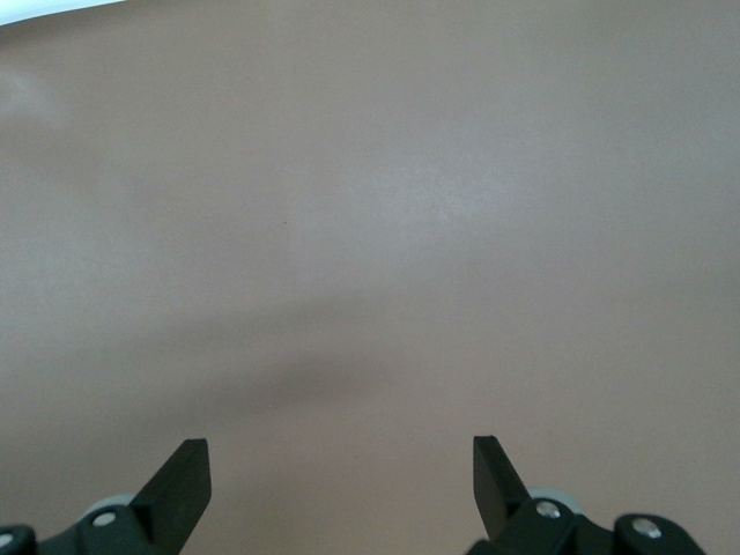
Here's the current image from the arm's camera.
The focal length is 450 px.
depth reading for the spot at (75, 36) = 22 in
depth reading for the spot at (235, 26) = 22 in
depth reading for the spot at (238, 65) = 22 in
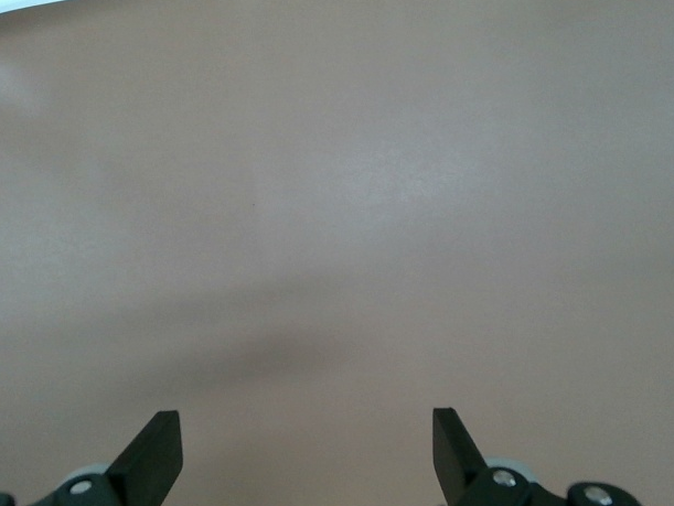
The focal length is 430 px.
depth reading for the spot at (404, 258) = 23 in
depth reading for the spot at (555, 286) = 23 in
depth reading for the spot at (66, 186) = 23 in
